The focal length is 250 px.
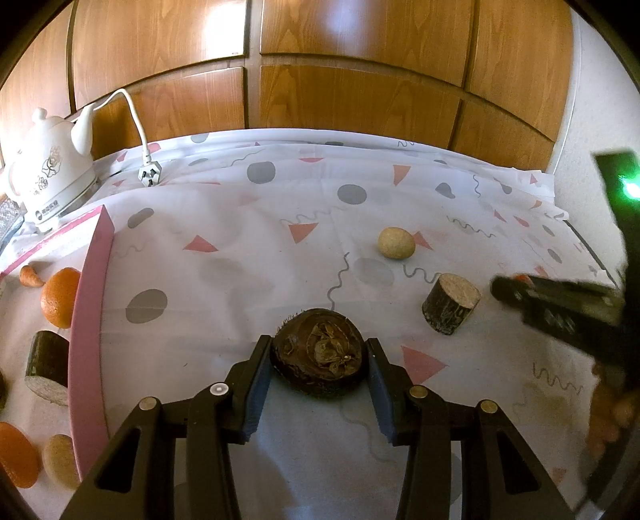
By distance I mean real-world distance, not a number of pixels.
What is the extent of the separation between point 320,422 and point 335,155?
1.079 feet

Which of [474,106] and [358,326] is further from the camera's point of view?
[474,106]

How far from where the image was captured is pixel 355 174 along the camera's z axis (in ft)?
0.846

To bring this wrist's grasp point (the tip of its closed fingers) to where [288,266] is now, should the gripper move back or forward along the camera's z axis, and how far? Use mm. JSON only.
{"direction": "forward", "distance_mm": 33}

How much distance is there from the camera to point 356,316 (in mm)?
140

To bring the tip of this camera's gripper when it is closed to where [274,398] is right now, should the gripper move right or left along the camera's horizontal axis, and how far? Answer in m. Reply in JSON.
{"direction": "left", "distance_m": 0.020}

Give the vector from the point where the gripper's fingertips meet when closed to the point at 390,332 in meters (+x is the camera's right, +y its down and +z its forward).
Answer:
(0.041, -0.004, 0.002)

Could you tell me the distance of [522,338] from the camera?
5.21 inches

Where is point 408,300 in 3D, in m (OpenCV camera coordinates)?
(0.059, 0.014, 0.153)

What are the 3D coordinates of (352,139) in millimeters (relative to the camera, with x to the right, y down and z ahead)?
(57, -233, 363)

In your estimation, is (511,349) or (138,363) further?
(511,349)

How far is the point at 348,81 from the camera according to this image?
30.3 cm

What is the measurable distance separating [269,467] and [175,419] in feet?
0.142

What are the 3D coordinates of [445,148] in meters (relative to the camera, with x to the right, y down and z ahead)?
(0.255, -0.261, 0.394)

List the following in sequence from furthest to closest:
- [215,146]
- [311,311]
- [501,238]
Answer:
[215,146]
[501,238]
[311,311]

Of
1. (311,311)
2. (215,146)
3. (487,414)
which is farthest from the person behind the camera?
(215,146)

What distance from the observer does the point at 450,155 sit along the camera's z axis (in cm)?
38.2

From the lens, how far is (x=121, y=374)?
0.302 ft

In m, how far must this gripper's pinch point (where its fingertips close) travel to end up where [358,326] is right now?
0.024

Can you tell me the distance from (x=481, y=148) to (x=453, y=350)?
49.8cm

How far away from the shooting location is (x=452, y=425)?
0.061 meters

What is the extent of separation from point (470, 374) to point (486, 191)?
302 mm

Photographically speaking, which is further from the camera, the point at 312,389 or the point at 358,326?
the point at 358,326

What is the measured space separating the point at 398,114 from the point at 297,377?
442 millimetres

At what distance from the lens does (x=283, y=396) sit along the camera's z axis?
10.1cm

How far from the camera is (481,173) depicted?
377 mm

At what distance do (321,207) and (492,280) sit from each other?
0.561 feet
